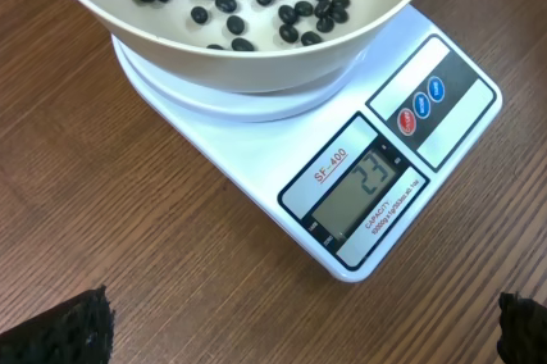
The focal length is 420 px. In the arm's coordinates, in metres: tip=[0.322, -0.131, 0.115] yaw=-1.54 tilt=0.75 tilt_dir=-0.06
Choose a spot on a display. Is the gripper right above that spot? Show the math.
Display: pixel (358, 191)
Where the gripper would land: (289, 304)
Gap right in the picture ≈ 0.034 m
Gap up in the picture ≈ 0.057 m
Picture right, in the arm's axes = (cos(yaw), sin(yaw)) = (cos(-1.54), sin(-1.54)) = (0.031, -1.000)
Picture up, in the arm's axes = (-sin(yaw), cos(yaw)) = (1.000, 0.031)
Move = gap right × picture right + gap up × picture up = 0.034 × (0.031, -1.000) + 0.057 × (1.000, 0.031) = (0.058, -0.032) m
New position = tip + move = (0.322, -0.131) + (0.058, -0.032) = (0.380, -0.163) m
Distance to move = √(0.058² + (-0.032)²) = 0.066 m
Lined up (within 0.02 m)? 0.066 ≥ 0.02, so no
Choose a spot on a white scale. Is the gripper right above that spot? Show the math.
White scale: pixel (341, 150)
Where the gripper would land: (289, 304)
Gap right in the picture ≈ 0.024 m
Gap up in the picture ≈ 0.078 m
Picture right, in the arm's axes = (cos(yaw), sin(yaw)) = (cos(-1.54), sin(-1.54)) = (0.031, -1.000)
Picture up, in the arm's axes = (-sin(yaw), cos(yaw)) = (1.000, 0.031)
Move = gap right × picture right + gap up × picture up = 0.024 × (0.031, -1.000) + 0.078 × (1.000, 0.031) = (0.079, -0.022) m
New position = tip + move = (0.322, -0.131) + (0.079, -0.022) = (0.401, -0.153) m
Distance to move = √(0.079² + (-0.022)²) = 0.082 m
Lined up (within 0.02 m)? 0.082 ≥ 0.02, so no
